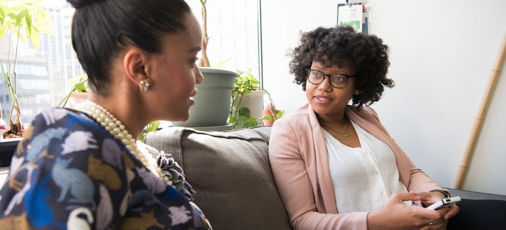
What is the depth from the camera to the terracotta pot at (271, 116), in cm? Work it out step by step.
Opposite edges: (270, 104), (270, 125)
Actual span parallel to the image plane ≈ 11.9 cm
Span in the image = 125 − 104 = 21 px
Focal length ≈ 340 px
Distance from the camera = focal length × actual span / span in the image = 340 × 11.9 / 21 = 192.7 cm
